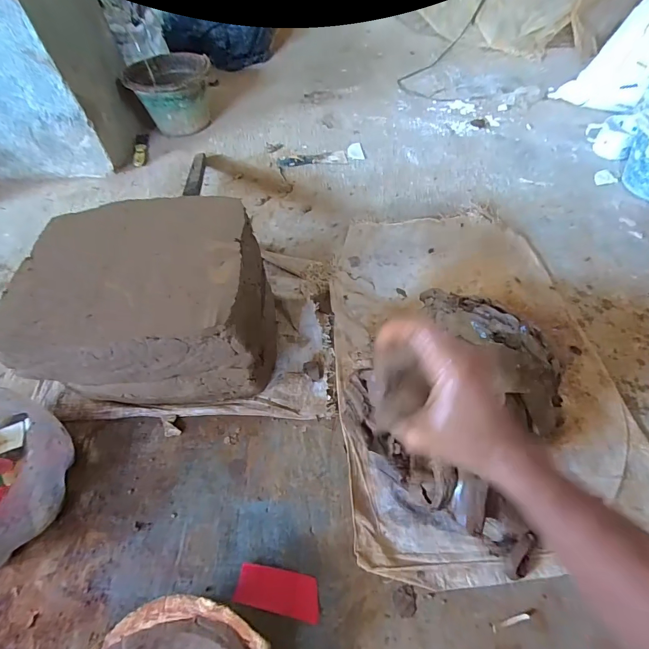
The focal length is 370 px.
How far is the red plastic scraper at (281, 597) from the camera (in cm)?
48.4
